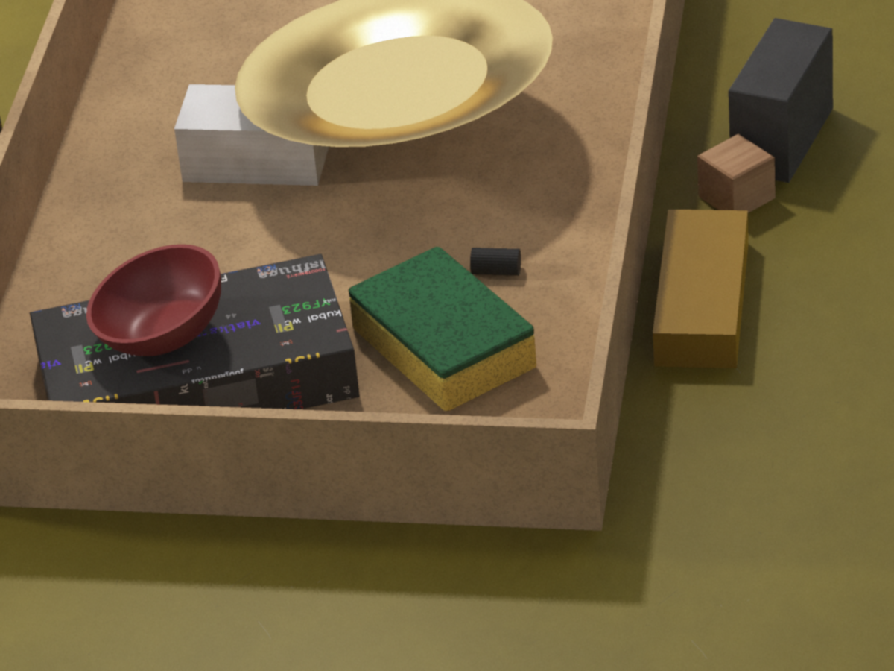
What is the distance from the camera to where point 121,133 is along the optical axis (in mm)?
2307

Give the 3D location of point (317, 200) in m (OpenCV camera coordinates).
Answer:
(-0.082, -0.086, 2.235)

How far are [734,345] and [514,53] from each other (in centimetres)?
27.4

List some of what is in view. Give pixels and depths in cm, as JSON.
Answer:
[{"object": "box", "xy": [230, 362], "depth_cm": 205.6}, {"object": "block", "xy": [238, 145], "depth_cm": 223.6}]

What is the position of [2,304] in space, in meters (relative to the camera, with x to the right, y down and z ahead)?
(-0.274, -0.019, 2.176)

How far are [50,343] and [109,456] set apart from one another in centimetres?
11.5

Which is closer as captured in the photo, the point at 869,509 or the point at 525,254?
the point at 869,509

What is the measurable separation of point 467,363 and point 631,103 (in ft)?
1.022

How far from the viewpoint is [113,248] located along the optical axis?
221.2 cm

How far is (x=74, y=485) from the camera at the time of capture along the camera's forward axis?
201.6 cm

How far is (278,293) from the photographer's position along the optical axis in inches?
82.81

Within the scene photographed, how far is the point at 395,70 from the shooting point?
2.251 metres

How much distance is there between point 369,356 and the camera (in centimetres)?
211.1

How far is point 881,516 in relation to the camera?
197.3 centimetres

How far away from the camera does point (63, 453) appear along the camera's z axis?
2.001m

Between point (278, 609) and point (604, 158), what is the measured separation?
44.2 cm

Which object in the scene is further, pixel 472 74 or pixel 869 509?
pixel 472 74

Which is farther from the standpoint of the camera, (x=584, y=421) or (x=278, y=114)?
(x=278, y=114)
